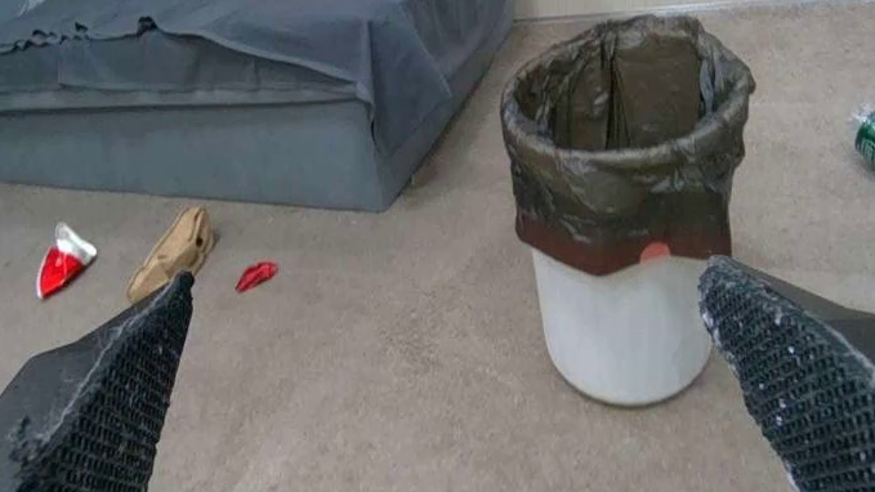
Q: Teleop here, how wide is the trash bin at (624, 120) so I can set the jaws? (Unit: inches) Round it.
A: 8 in.
